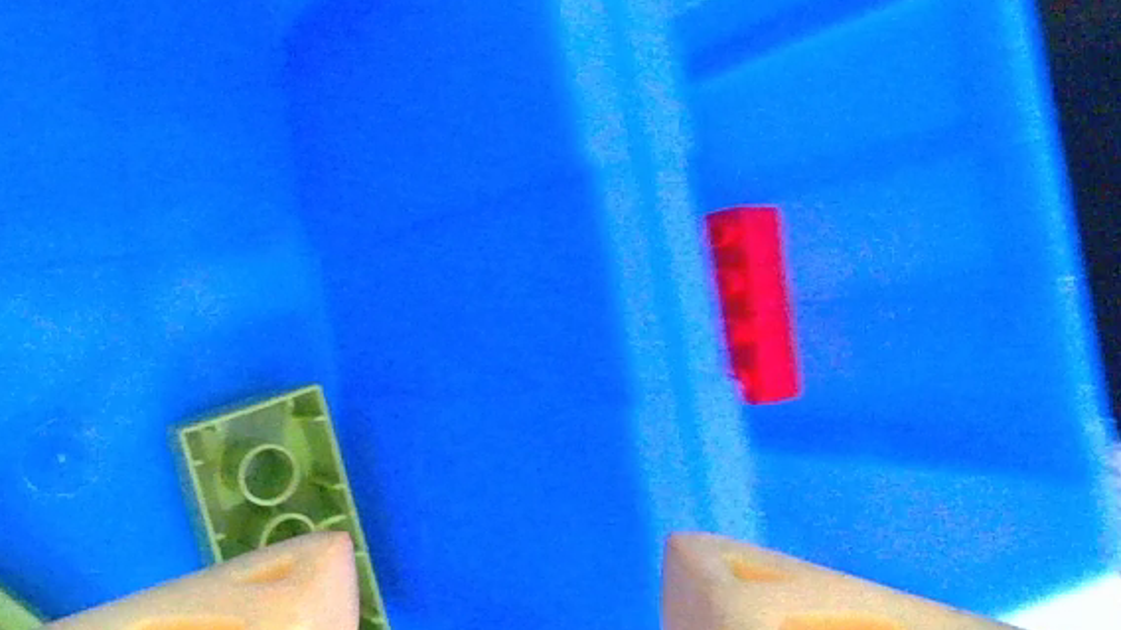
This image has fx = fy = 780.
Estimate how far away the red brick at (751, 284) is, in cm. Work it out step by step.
Physical size ≈ 6.3 cm
Endpoints: (741, 209), (767, 400)
Size in the image = √((767 - 741)² + (400 - 209)²) = 193 px
Distance from the camera = focal length · physical size / size in the image = 780 · 6.3 / 193 = 25.5 cm
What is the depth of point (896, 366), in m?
0.231
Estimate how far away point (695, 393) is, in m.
0.118
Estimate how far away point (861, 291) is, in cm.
23.8
